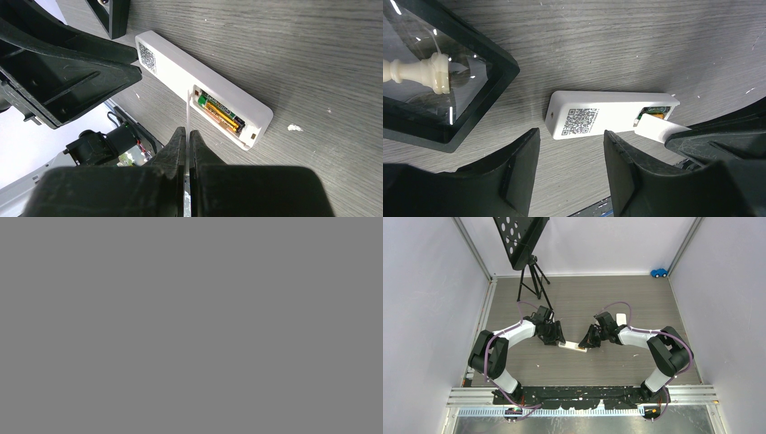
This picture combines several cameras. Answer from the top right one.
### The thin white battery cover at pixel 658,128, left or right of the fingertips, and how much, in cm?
8.4 cm right

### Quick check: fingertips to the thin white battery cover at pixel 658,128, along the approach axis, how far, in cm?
2.4 cm

